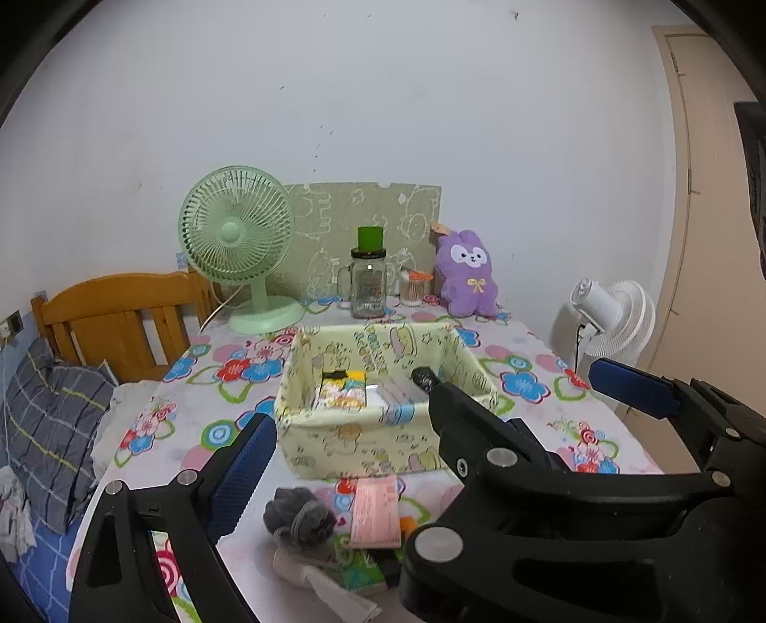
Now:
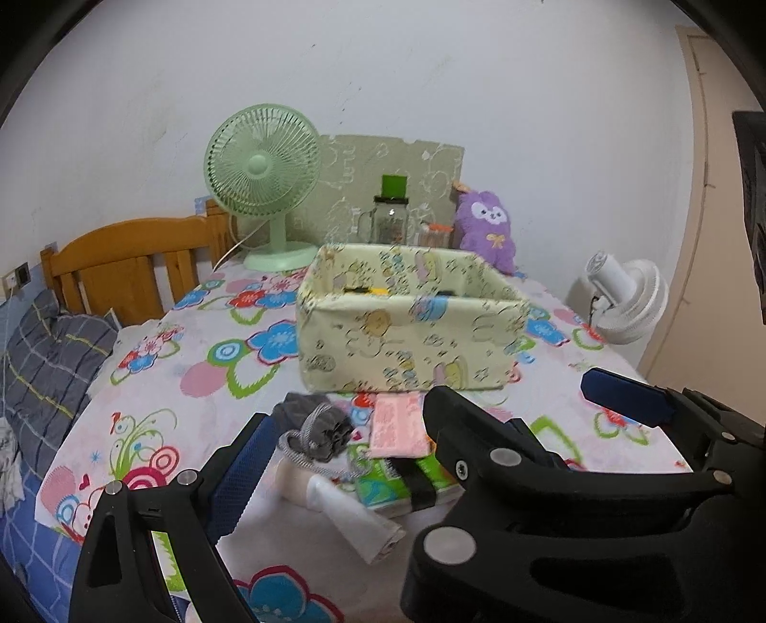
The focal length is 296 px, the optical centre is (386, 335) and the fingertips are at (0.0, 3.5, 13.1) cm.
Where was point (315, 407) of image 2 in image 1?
[302, 505]
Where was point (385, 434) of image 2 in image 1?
[363, 527]
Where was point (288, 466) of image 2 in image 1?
[283, 556]
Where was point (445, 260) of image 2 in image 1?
[420, 334]
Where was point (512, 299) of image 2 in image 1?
[481, 391]
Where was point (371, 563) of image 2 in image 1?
out of view
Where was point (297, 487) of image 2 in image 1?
[292, 572]
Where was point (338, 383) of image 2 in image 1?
[321, 474]
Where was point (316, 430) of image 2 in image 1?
[304, 529]
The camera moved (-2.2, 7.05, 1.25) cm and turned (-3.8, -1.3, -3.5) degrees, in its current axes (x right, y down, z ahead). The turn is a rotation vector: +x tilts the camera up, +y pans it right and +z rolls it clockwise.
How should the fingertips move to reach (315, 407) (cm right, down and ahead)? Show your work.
In image 1: (302, 505)
Lens distortion: too large to triangulate
Depth ≈ 20.7 cm
Right of the camera ≈ -5.1 cm
Down from the camera ≈ 5.3 cm
Offset = (right, down, depth) - fingertips = (-5.1, 5.3, 20.7) - (0.0, 3.5, 13.1) = (-5.1, 1.8, 7.6) cm
If I closed now, would that point be between the fingertips? no
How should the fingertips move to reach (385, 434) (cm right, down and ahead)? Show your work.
In image 1: (363, 527)
Lens distortion: too large to triangulate
Depth ≈ 20.0 cm
Right of the camera ≈ -0.1 cm
Down from the camera ≈ 7.0 cm
Offset = (right, down, depth) - fingertips = (-0.1, 7.0, 20.0) - (0.0, 3.5, 13.1) = (-0.1, 3.5, 6.9) cm
If I closed now, would that point be between the fingertips? no
